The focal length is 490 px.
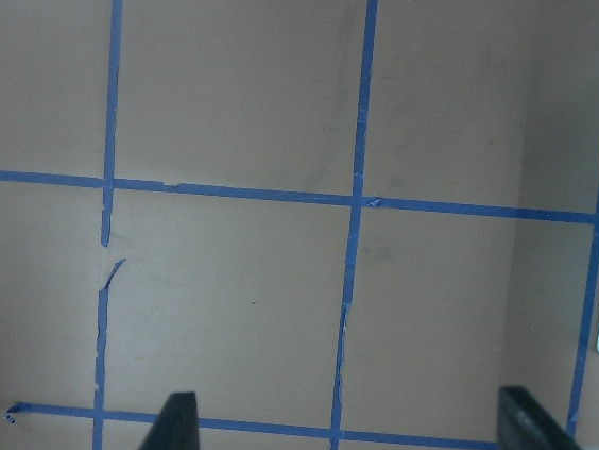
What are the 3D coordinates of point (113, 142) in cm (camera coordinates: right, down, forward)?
(-18.4, -8.2, 48.9)

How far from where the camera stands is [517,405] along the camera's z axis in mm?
132

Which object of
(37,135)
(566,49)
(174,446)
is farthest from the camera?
(37,135)

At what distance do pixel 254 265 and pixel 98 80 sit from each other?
0.237m

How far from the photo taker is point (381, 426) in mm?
509

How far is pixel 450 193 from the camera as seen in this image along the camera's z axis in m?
0.479

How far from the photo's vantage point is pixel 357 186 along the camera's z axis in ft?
1.583

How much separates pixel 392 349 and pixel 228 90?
0.305 meters

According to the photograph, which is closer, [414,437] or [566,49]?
[566,49]

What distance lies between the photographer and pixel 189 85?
1.573ft

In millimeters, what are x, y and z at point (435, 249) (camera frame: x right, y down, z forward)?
(136, 24, 486)

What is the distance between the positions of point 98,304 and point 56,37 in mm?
267

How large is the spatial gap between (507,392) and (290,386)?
0.394 meters

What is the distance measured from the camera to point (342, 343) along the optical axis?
19.72 inches

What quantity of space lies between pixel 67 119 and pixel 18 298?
0.624 ft

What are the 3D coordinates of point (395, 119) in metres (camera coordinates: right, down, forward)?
(0.093, -0.102, 0.474)

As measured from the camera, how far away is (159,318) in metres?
0.507

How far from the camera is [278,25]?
0.469 meters

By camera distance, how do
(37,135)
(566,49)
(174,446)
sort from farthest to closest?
(37,135) → (566,49) → (174,446)

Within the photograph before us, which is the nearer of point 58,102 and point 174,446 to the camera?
point 174,446

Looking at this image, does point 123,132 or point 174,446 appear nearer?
point 174,446

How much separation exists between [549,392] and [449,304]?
0.454 ft

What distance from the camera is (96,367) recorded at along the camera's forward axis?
516 mm
